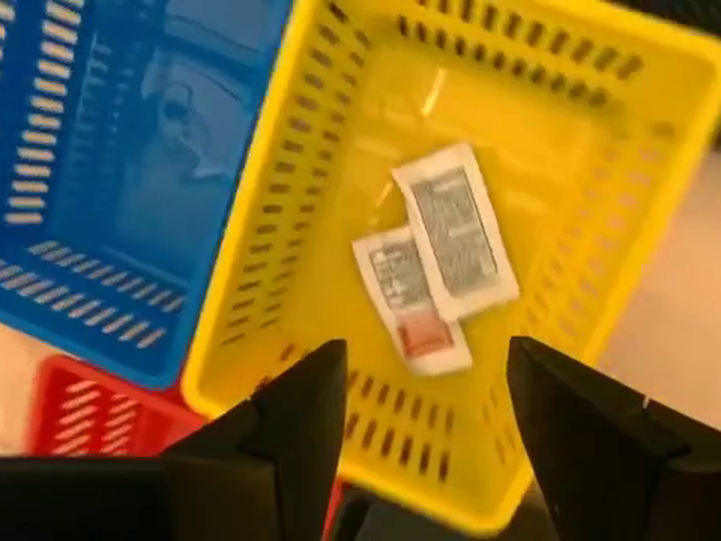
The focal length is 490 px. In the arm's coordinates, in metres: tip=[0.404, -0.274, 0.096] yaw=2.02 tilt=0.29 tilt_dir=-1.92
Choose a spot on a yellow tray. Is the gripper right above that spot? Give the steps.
Yellow tray: at (582, 90)
Going straight down, the gripper lands at: (447, 293)
Offset right in the picture ≈ 0.042 m
Offset up in the picture ≈ 0.069 m
Picture right, in the arm's axes = (cos(yaw), sin(yaw)) = (cos(2.02), sin(2.02)) = (-0.434, 0.901)
Picture up, in the arm's axes = (-sin(yaw), cos(yaw)) = (-0.901, -0.434)
Move = offset right * picture right + offset up * picture up = 0.042 * (-0.434, 0.901) + 0.069 * (-0.901, -0.434) = (-0.080, 0.008) m
Goal = tip + move = (0.404, -0.274) + (-0.080, 0.008) = (0.324, -0.266) m
Distance to move = sqrt((-0.080)^2 + 0.008^2) = 0.080 m
Lined up (within 0.02 m)? 0.080 >= 0.02, so no
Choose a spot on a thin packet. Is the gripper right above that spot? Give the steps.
Thin packet: at (472, 283)
Going straight down, the gripper lands at: (447, 293)
Offset right in the picture ≈ 0.009 m
Offset up in the picture ≈ 0.002 m
Picture right, in the arm's axes = (cos(yaw), sin(yaw)) = (cos(2.02), sin(2.02)) = (-0.434, 0.901)
Picture up, in the arm's axes = (-sin(yaw), cos(yaw)) = (-0.901, -0.434)
Move = offset right * picture right + offset up * picture up = 0.009 * (-0.434, 0.901) + 0.002 * (-0.901, -0.434) = (-0.006, 0.007) m
Goal = tip + move = (0.404, -0.274) + (-0.006, 0.007) = (0.398, -0.267) m
Distance to move = sqrt((-0.006)^2 + 0.007^2) = 0.009 m
Lined up (within 0.02 m)? 0.009 < 0.02, so yes
